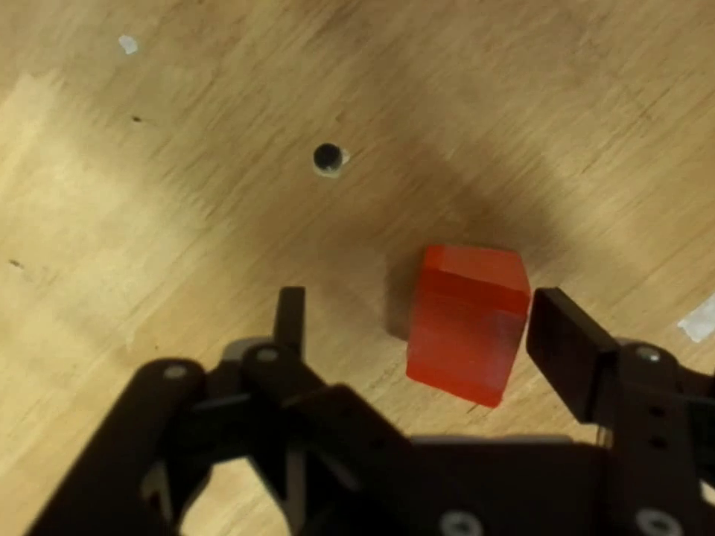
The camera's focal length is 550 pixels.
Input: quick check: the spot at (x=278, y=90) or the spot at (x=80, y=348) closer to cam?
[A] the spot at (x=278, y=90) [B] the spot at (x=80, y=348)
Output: A
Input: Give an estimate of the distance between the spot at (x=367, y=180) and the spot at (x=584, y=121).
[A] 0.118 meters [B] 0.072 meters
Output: B
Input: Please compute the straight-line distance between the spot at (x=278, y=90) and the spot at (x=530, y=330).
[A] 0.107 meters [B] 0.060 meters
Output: A
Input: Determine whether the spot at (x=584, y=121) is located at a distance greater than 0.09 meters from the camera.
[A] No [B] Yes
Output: B
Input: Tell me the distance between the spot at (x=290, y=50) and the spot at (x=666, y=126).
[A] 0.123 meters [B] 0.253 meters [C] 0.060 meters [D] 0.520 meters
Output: A
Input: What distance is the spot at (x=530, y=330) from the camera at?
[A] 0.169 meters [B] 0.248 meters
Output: A
